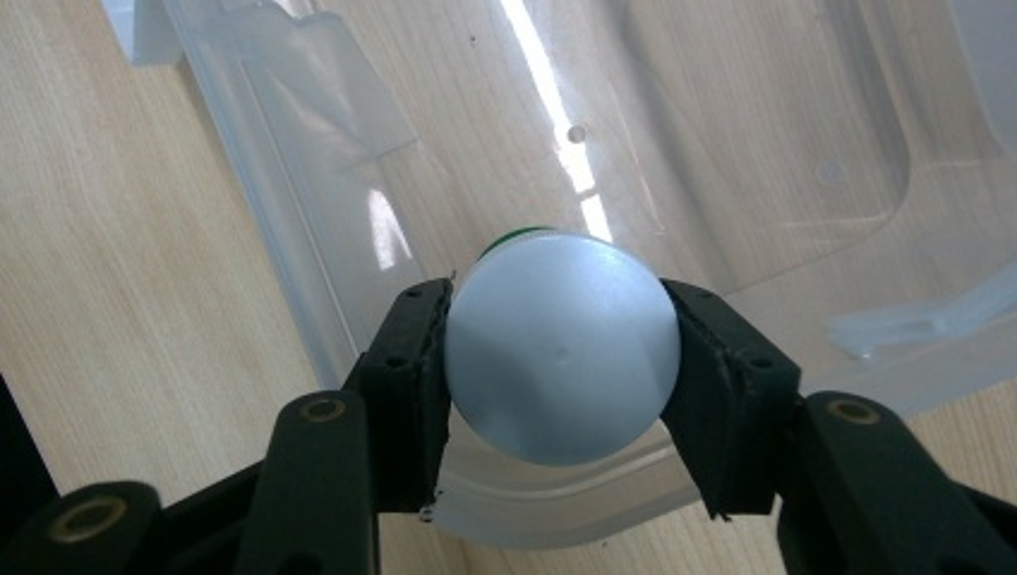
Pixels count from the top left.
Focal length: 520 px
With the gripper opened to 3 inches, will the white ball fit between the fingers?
yes
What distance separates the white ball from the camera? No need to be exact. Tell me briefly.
The white ball sits 3 inches from the camera.
